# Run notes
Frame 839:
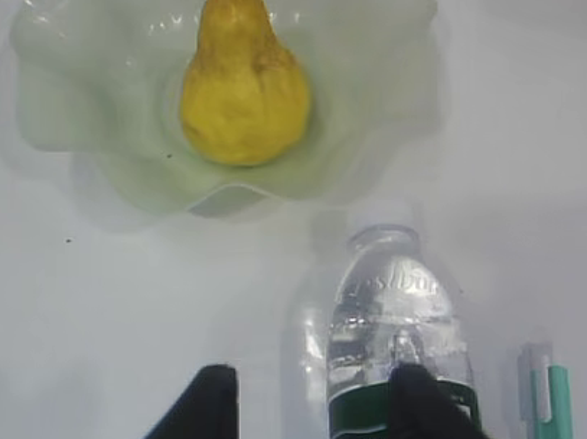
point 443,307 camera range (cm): 29.7
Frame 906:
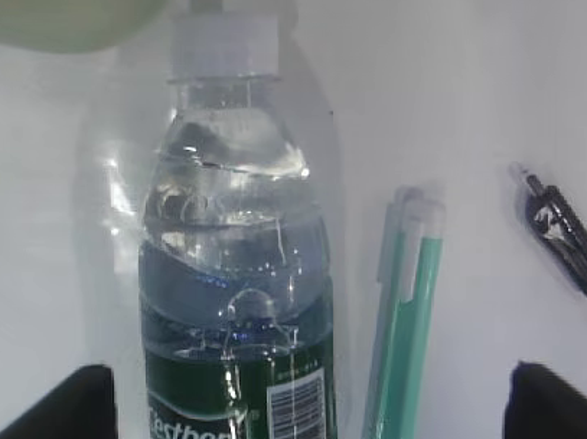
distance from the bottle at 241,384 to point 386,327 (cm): 8.5
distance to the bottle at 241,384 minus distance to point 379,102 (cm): -5.3
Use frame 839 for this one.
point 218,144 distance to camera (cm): 35.1
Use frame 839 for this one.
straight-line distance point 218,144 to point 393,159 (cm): 10.0
